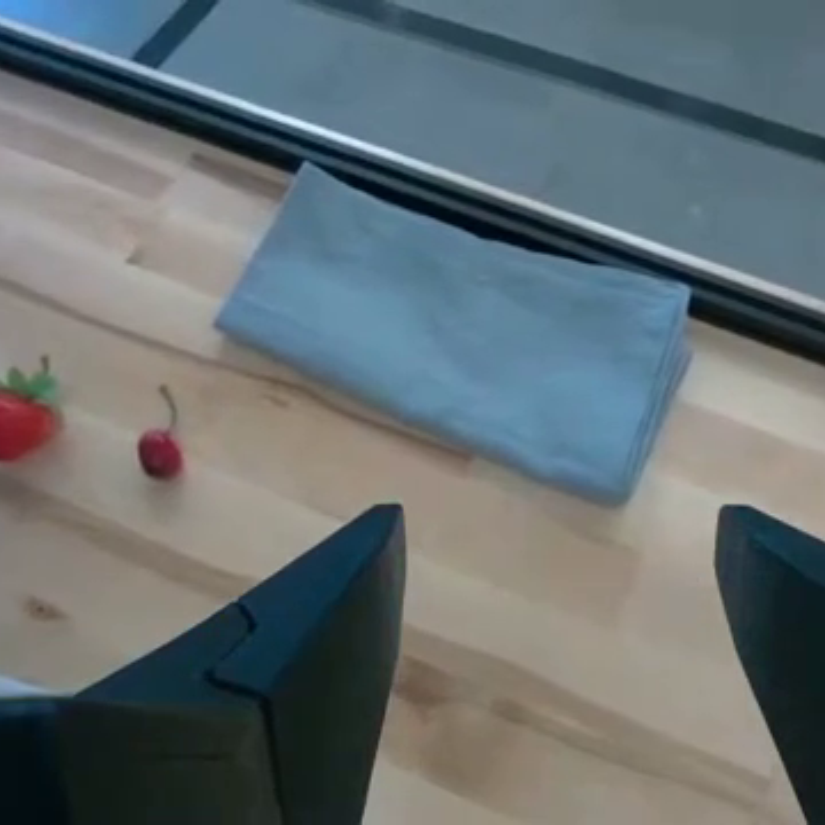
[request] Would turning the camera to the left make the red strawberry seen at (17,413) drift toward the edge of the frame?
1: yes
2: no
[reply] 2
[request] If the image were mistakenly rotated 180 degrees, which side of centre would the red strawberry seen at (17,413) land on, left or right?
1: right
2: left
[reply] 1
